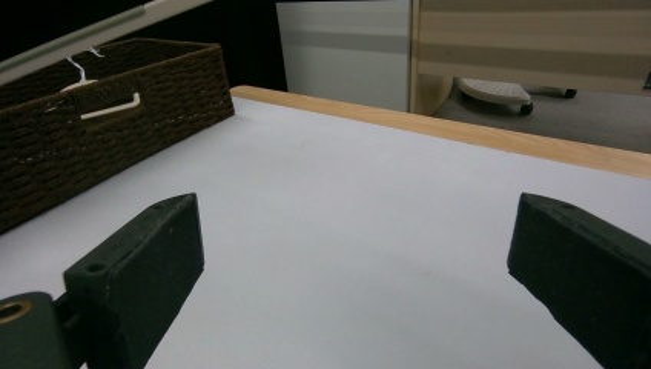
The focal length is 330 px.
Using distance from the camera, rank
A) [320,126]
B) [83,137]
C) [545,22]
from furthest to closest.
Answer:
[545,22] > [320,126] > [83,137]

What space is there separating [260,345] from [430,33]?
4.761 ft

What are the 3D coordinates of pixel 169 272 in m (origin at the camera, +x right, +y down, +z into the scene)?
(-0.036, 0.021, 0.078)

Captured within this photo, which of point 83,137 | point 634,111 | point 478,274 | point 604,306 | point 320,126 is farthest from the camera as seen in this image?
point 634,111

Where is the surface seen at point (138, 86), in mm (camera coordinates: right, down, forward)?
(-251, -131, 448)

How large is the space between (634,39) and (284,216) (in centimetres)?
131.0

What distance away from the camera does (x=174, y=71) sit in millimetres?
481

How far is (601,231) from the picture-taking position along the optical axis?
6.9 centimetres

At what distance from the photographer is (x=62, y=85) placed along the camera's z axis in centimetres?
58.4

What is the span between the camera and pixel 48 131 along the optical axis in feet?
1.259

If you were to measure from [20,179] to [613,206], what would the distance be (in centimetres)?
61.8

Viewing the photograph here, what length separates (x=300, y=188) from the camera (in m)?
0.391

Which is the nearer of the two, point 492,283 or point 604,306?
point 604,306

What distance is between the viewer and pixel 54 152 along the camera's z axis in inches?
15.49

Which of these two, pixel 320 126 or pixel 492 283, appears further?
pixel 320 126

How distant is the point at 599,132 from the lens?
59.37 inches

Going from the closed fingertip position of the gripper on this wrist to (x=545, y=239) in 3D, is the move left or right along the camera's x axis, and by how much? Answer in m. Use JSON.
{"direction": "right", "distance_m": 0.044}

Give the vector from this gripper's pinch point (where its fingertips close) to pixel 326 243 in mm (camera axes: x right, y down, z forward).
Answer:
(-8, 49, 201)

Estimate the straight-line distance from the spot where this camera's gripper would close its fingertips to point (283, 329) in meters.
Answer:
0.172

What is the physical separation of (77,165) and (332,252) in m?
0.348

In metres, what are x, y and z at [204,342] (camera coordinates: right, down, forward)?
(-0.088, 0.116, 0.244)

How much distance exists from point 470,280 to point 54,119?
1.545ft

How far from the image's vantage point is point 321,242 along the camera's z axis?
315 millimetres

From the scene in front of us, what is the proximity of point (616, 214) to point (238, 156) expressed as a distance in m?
0.427

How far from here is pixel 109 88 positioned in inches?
16.58

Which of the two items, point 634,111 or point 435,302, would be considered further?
point 634,111

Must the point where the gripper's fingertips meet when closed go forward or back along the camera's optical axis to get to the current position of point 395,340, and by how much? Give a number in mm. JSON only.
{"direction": "forward", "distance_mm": 117}
